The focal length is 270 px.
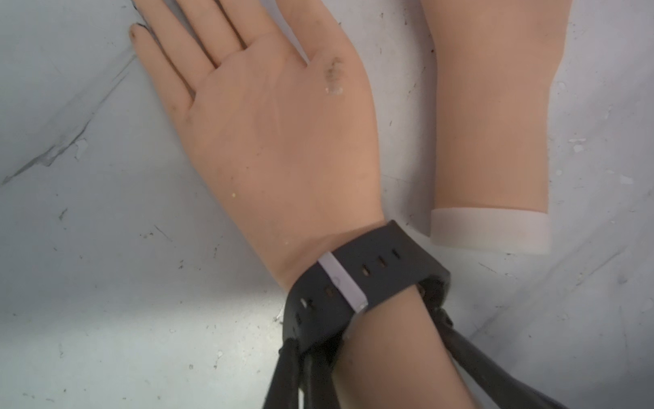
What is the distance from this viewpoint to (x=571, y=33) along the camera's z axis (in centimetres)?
17.1

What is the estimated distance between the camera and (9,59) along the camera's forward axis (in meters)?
0.127

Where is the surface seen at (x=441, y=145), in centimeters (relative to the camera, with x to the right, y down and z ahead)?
(5.5, -2.8, 13.9)

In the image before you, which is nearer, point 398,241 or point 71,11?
point 398,241

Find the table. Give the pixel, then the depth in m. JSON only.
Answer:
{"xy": [48, 255], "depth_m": 0.134}

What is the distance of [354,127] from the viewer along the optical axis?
103 mm

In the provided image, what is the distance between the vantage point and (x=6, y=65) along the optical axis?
5.01 inches

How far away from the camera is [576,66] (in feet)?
0.564

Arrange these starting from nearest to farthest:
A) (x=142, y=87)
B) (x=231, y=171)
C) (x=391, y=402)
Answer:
(x=391, y=402) < (x=231, y=171) < (x=142, y=87)

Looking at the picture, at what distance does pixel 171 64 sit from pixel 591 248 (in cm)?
25.7

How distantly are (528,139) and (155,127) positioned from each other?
181 mm

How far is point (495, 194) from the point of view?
12.2cm

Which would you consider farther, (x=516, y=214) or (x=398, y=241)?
(x=516, y=214)

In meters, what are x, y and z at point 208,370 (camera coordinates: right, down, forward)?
(-0.067, 0.087, 0.149)

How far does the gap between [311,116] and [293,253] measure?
5.1 cm

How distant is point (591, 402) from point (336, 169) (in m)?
0.216

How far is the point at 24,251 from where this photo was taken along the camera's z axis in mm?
132

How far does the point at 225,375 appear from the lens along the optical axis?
0.150 meters
